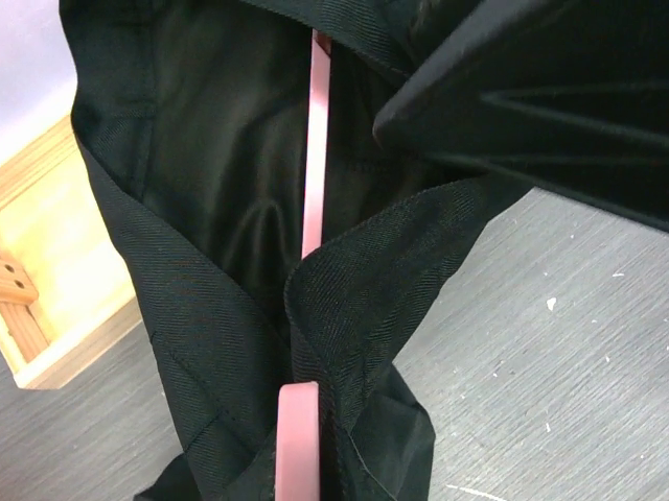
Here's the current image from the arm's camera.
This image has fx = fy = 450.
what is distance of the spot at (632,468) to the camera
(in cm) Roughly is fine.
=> 39 centimetres.
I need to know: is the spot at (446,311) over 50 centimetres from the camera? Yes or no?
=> No.
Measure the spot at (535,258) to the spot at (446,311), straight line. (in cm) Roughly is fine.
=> 9 centimetres.
